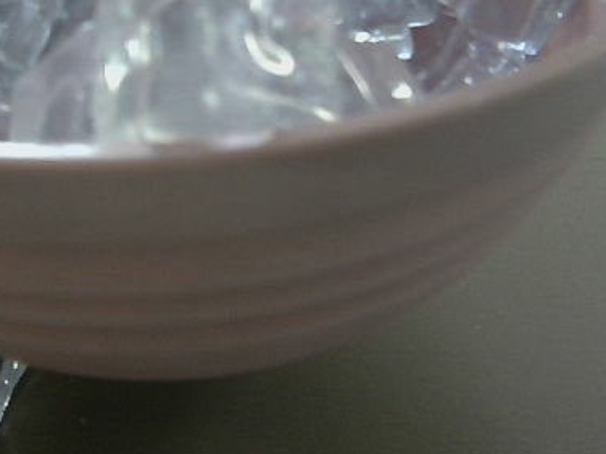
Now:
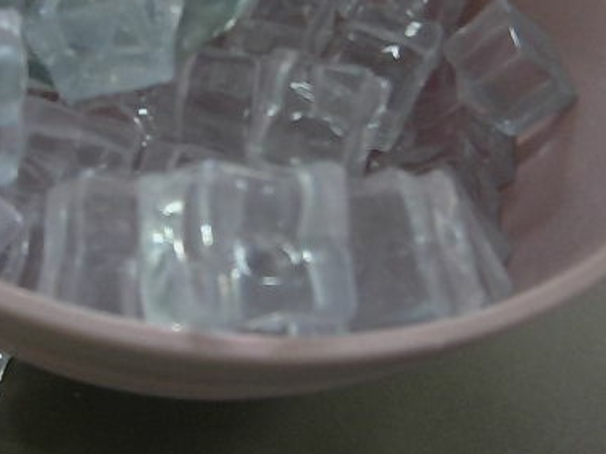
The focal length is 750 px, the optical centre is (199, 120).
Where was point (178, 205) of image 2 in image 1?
moved
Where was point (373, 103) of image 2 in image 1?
moved
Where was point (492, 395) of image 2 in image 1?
[495, 417]
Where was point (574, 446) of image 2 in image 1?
out of view
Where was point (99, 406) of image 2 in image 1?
[105, 431]
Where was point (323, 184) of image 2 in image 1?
moved
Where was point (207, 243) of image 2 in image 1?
moved
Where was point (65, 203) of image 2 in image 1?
moved
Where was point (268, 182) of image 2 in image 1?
moved
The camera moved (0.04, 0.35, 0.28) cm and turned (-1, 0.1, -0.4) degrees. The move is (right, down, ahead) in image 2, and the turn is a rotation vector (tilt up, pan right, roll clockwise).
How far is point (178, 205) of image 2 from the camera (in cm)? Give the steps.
Same point in image 1: it moved, so can't triangulate
Depth ≈ 12.6 cm
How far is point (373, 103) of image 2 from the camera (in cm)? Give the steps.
Same point in image 1: it moved, so can't triangulate
Depth ≈ 17.4 cm
